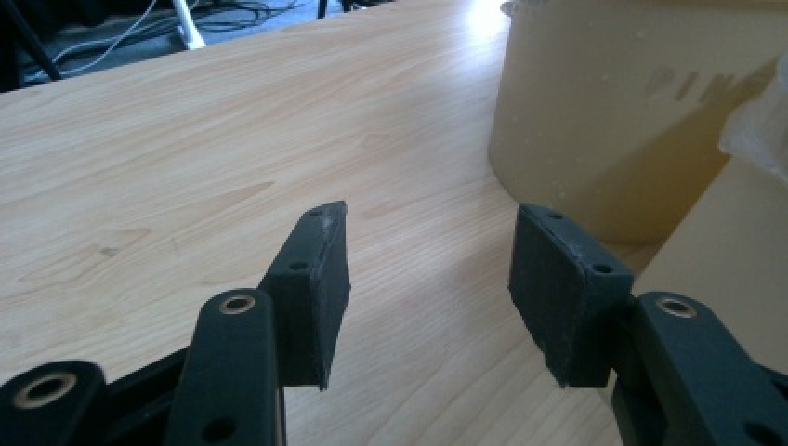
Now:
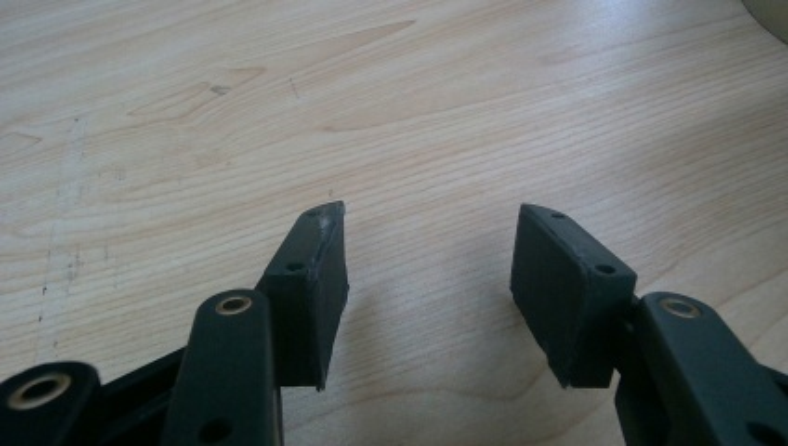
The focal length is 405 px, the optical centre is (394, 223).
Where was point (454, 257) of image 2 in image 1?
hidden
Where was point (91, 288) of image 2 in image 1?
out of view
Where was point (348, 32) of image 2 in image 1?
[220, 193]
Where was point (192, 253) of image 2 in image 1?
hidden
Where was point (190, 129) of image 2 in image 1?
[83, 291]
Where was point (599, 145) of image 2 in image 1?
[400, 281]
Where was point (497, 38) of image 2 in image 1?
[334, 196]
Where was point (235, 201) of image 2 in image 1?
[128, 355]
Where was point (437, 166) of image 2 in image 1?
hidden
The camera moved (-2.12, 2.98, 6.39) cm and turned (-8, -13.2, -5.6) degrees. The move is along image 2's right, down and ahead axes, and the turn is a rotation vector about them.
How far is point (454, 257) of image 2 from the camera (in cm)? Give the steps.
Same point in image 1: hidden, so can't triangulate
Depth ≈ 12.0 cm
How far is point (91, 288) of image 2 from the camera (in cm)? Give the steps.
Same point in image 1: out of view, so can't triangulate
Depth ≈ 12.9 cm
